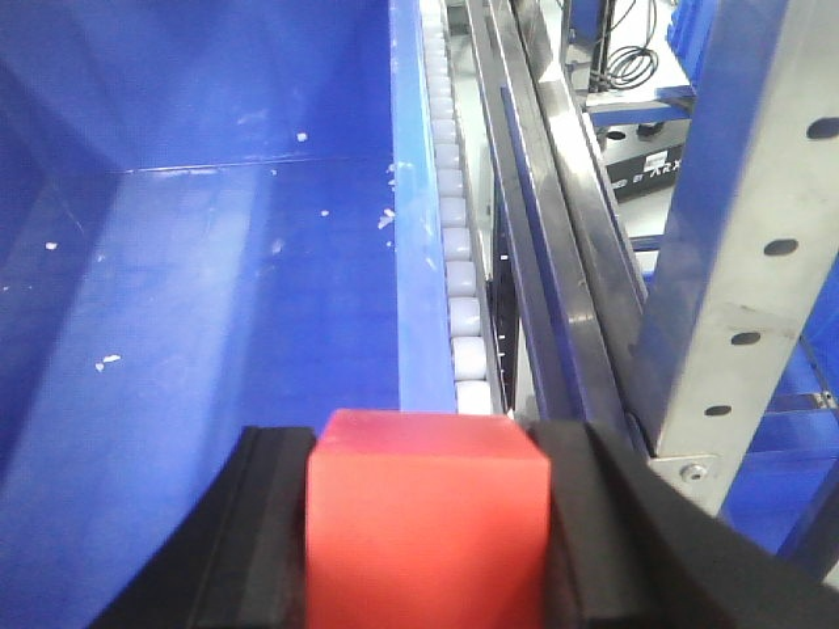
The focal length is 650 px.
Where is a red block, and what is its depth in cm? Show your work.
Position in the image: (426, 526)
Opposite edges: (307, 519), (547, 519)
Size in pixels = 547 - 307 = 240 px
Real size ≈ 3.2 cm
Distance from the camera = focal length × real size / size in pixels = 650 × 3.2 / 240 = 8.7 cm
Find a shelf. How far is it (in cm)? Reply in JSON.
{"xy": [462, 305], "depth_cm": 35.6}
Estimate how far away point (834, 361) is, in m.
0.68
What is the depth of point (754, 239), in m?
0.25
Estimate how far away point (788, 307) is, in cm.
27.0
